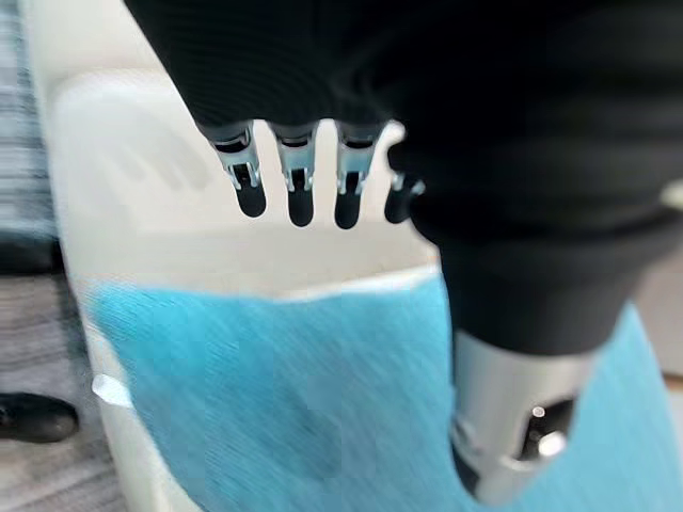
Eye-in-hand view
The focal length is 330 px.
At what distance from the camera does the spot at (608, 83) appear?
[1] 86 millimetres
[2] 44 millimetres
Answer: 2
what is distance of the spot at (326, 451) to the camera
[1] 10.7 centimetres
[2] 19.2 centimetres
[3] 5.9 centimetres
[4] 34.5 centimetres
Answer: 2
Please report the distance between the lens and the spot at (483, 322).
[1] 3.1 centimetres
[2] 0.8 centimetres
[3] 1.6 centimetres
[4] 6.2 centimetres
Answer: 4
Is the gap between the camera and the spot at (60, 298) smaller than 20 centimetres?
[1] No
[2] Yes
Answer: 1
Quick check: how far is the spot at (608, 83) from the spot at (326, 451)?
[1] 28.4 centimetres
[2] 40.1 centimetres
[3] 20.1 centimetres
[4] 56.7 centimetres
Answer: 3
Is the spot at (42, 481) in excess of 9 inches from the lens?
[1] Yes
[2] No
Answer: 1
